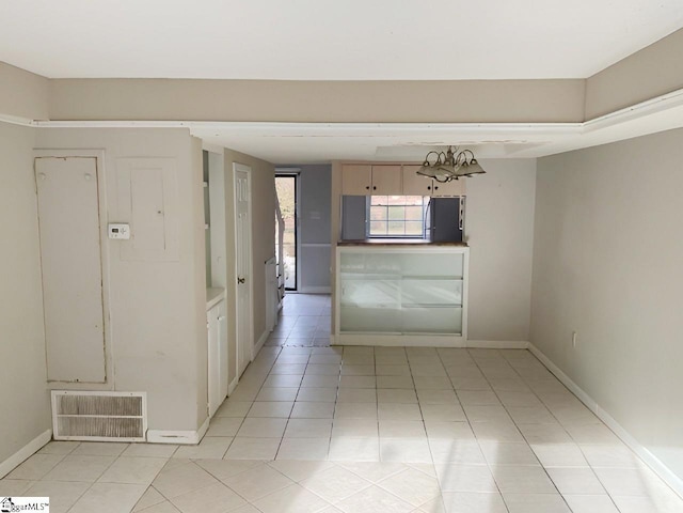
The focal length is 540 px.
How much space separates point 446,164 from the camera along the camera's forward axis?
412 cm

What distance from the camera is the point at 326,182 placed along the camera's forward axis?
27.3 ft

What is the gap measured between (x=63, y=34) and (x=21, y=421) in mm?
2275

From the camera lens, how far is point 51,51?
2.56 meters

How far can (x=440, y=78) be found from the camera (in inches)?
120

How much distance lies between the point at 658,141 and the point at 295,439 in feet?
9.53

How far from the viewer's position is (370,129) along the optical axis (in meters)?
3.16

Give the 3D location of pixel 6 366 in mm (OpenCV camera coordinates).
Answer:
(-1923, 629, 3100)

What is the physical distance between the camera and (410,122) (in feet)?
10.3

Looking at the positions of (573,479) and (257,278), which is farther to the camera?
(257,278)

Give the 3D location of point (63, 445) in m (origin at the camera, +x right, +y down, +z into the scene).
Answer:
(-1.78, 1.21, 3.45)

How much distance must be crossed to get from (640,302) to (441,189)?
8.59 ft

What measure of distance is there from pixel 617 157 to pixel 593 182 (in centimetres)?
39

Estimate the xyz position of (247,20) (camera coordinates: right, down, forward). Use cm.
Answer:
(-36, -91, 208)

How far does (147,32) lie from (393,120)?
56.8 inches

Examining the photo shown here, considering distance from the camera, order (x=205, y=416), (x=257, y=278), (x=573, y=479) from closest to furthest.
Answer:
(x=573, y=479), (x=205, y=416), (x=257, y=278)

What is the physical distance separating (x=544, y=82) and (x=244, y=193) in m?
2.68

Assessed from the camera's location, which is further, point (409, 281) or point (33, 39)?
point (409, 281)

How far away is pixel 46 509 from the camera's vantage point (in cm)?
276

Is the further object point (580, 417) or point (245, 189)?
point (245, 189)

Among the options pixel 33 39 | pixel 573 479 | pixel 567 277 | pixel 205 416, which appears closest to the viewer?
pixel 33 39

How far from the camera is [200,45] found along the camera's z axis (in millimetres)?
2426

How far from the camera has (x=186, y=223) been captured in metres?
3.34
